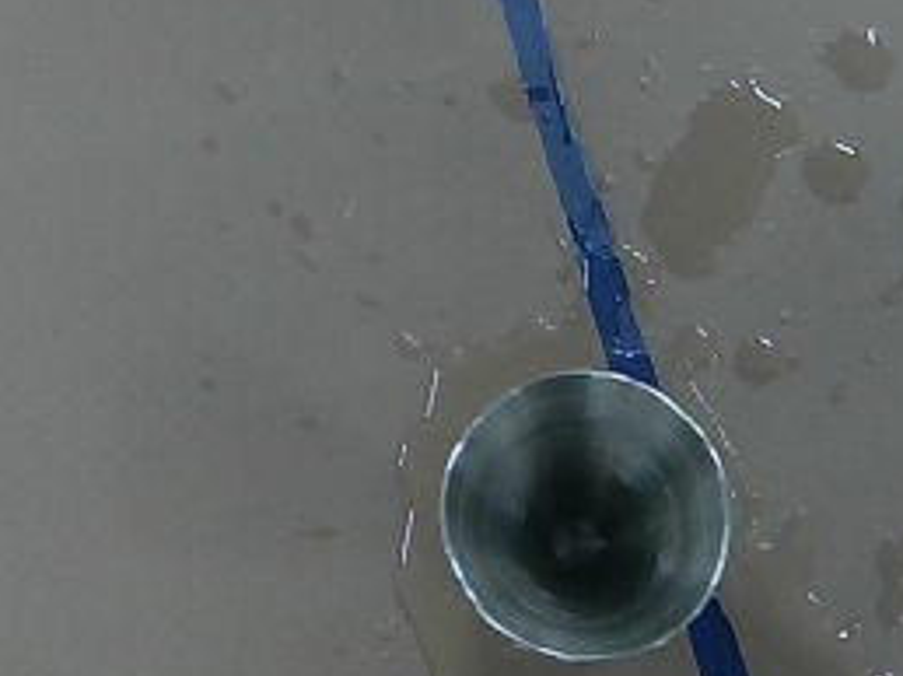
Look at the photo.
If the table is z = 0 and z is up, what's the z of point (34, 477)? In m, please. 0.000
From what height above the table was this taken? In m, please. 0.387
